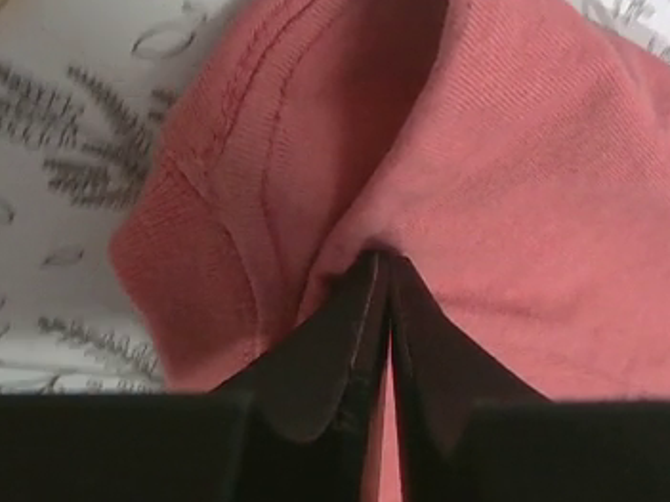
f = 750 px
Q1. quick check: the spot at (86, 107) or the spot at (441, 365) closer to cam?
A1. spot at (441, 365)

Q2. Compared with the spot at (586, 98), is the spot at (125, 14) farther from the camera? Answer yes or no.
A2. no

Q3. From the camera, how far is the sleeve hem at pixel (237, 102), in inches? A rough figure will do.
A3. 5

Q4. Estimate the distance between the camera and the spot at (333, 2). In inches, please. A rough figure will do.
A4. 4

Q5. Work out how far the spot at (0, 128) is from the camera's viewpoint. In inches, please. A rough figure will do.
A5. 4

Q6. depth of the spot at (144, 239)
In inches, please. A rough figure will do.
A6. 5

